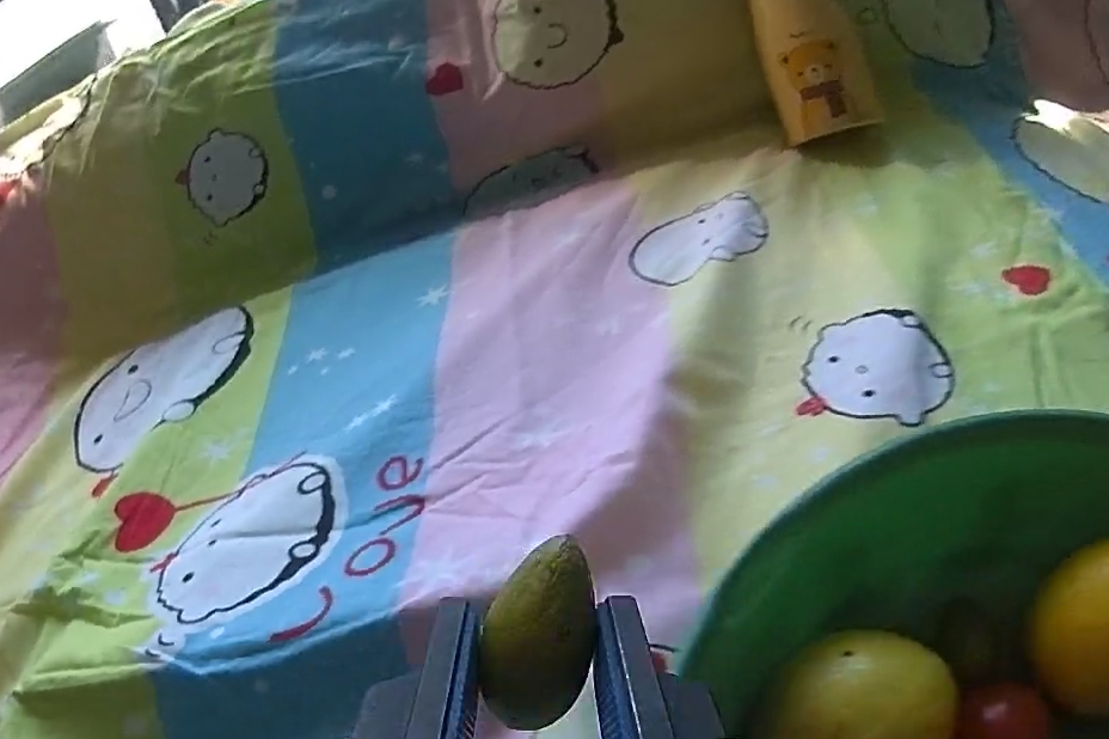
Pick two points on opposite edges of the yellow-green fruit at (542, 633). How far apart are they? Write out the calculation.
Real size ≈ 1.8 cm
Edge pixels: (479, 633), (596, 633)
Size in the image = 596 − 479 = 117 px
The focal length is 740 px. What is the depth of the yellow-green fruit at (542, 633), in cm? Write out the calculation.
Distance = focal length × real size ÷ size in the image = 740 × 1.8 ÷ 117 = 11.4 cm
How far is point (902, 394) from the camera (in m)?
0.28
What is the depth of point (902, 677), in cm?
16.5
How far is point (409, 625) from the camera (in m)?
0.26
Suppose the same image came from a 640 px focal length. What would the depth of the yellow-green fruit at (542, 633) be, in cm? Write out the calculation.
Distance = focal length × real size ÷ size in the image = 640 × 1.8 ÷ 117 = 9.8 cm
